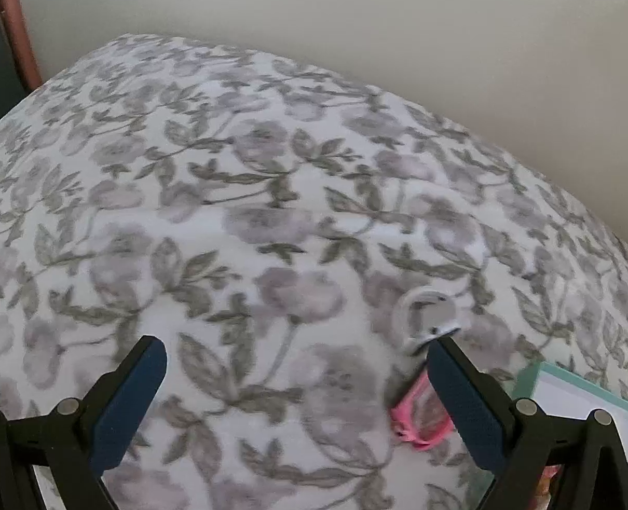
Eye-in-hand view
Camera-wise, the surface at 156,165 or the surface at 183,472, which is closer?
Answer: surface at 183,472
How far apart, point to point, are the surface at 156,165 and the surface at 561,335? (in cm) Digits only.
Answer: 44.9
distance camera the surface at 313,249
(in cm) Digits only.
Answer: 25.9
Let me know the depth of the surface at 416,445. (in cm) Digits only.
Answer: 19.0
